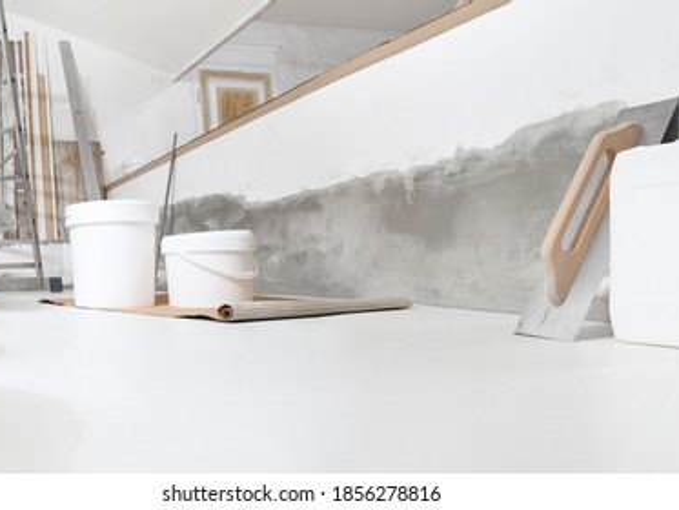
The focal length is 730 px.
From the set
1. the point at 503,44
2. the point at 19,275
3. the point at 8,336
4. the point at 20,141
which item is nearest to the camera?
the point at 8,336

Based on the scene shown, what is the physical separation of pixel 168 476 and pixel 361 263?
2.03 m

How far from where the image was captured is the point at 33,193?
4747mm

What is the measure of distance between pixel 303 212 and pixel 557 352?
1.78 metres

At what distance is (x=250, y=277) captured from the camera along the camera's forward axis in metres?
2.22

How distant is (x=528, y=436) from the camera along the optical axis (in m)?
0.63

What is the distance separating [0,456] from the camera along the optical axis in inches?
22.2

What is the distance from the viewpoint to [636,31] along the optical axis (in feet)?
5.00

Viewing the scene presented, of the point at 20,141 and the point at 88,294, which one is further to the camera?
the point at 20,141

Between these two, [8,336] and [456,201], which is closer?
[8,336]

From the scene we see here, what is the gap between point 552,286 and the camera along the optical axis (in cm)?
134

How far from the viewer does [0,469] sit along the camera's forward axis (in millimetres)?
531

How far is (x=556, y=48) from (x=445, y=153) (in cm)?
47

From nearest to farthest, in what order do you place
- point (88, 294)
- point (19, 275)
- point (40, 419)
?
point (40, 419), point (88, 294), point (19, 275)

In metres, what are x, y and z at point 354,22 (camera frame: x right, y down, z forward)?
(0.09, -1.58, 5.00)

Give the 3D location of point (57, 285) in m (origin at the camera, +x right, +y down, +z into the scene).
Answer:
(-1.49, 0.16, 3.80)

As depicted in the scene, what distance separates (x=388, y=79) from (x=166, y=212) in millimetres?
2069

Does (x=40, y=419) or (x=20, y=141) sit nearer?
(x=40, y=419)

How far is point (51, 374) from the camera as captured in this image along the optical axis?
3.21 ft

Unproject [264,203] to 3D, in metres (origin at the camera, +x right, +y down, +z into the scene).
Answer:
(-0.32, -0.22, 3.10)

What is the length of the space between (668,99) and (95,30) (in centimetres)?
434

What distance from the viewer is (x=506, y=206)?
1.88m

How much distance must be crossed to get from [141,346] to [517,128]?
3.56 ft
